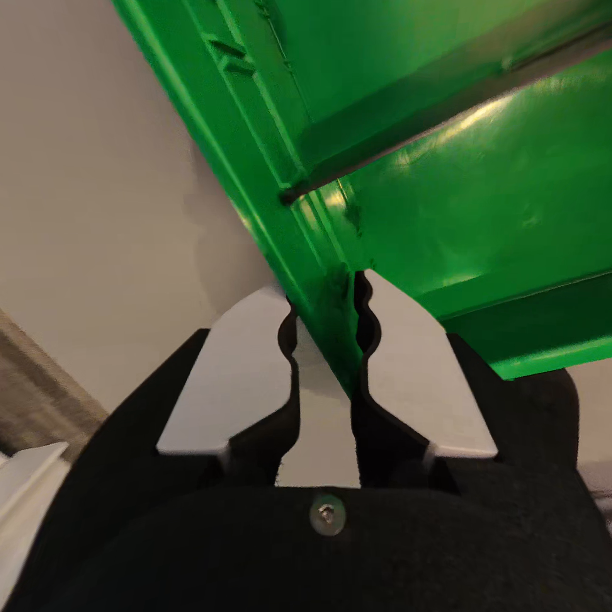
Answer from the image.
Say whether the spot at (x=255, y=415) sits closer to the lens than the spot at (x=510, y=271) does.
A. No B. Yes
B.
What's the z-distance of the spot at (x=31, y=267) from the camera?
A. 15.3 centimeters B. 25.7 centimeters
B.
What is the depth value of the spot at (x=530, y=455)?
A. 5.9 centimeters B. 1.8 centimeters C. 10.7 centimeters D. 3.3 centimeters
A.
